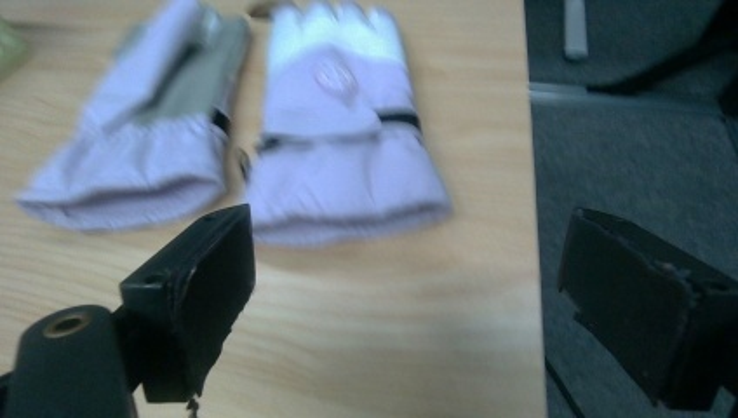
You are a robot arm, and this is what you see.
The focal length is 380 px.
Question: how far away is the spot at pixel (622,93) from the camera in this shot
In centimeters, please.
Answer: ~114.8 centimeters

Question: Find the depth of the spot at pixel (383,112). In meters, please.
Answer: ~0.226 meters

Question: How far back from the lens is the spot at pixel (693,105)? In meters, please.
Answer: ~1.109 meters

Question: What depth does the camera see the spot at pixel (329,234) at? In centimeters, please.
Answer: ~21.0 centimeters

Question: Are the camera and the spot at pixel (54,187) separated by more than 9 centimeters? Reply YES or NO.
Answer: YES

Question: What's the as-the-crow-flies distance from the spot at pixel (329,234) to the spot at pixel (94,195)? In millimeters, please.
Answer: ~139 millimeters

